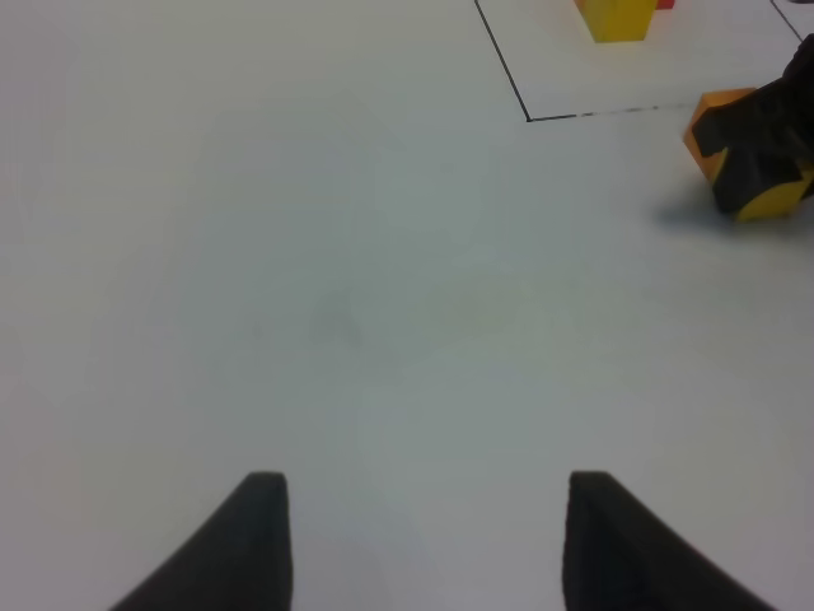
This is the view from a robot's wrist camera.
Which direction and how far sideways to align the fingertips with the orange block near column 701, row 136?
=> About 6.7 in to the right, I think.
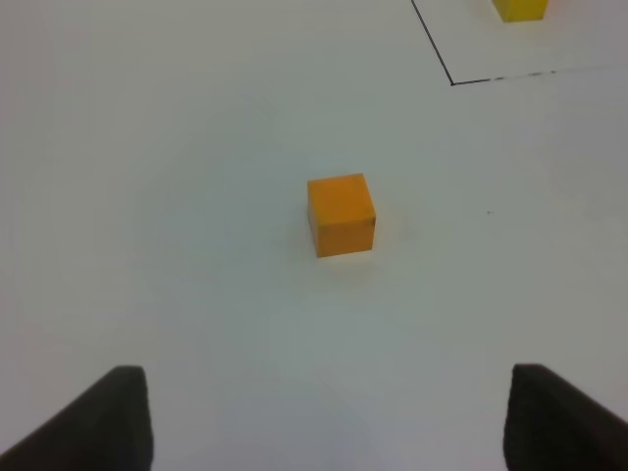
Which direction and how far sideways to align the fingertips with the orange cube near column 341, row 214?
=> About 0.5 in to the right, I think.
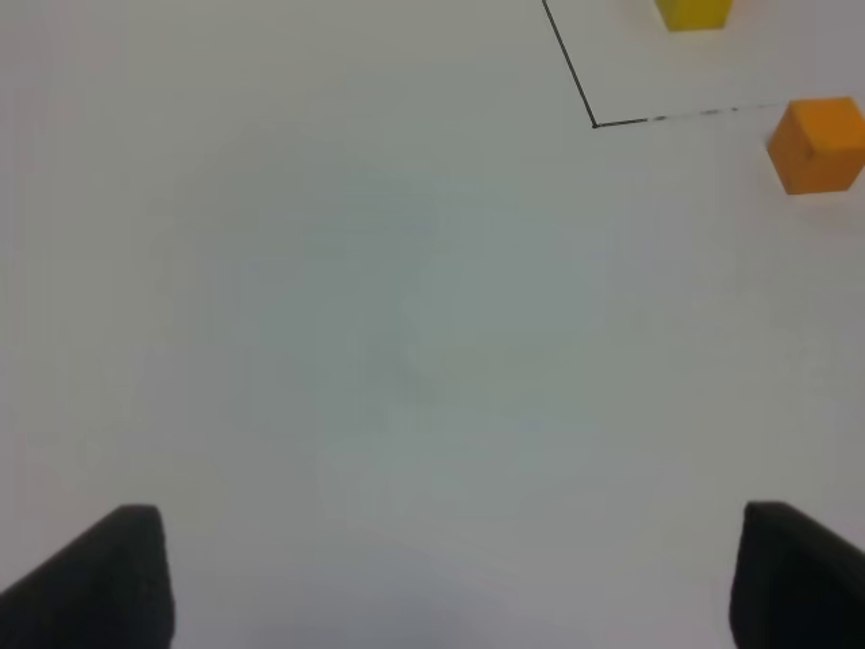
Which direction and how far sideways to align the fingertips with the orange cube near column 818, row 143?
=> About 8.5 in to the right, I think.
